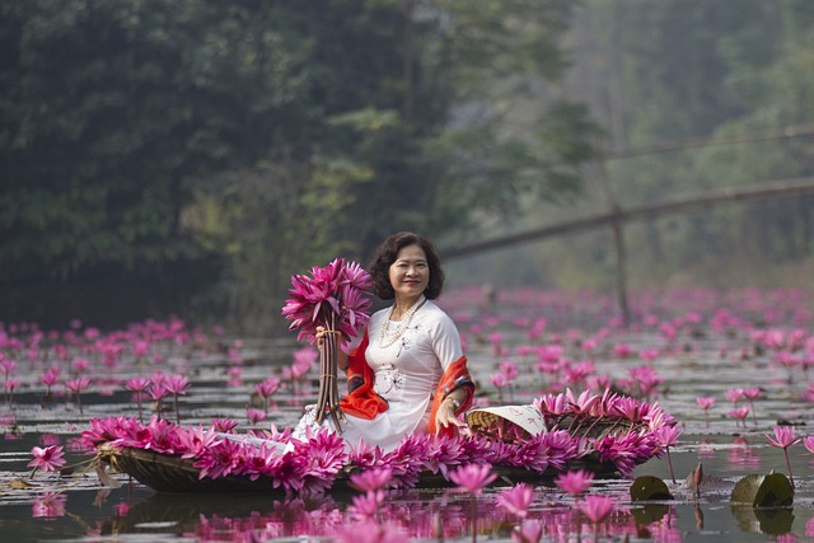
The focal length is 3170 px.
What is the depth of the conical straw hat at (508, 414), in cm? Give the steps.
Edges: (466, 420), (544, 421)
Physical size ~ 34.9 cm
Apparent size = sqrt((544 - 466)**2 + (421 - 420)**2) = 78 px
Depth = focal length * physical size / apparent size = 3170 * 34.9 / 78 = 1418.4 cm
